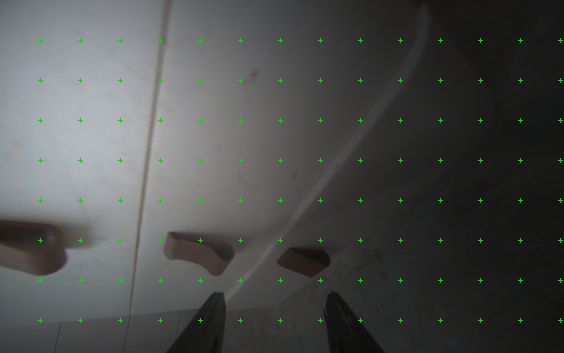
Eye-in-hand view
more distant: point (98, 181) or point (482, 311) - point (482, 311)
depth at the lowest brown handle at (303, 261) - 14.7 centimeters
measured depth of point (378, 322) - 14.1 centimeters
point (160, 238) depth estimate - 10.3 centimeters
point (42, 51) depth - 4.4 centimeters
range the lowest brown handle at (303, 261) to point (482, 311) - 9.6 centimeters
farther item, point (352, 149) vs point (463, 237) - point (463, 237)
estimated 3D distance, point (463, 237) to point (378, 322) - 7.8 centimeters
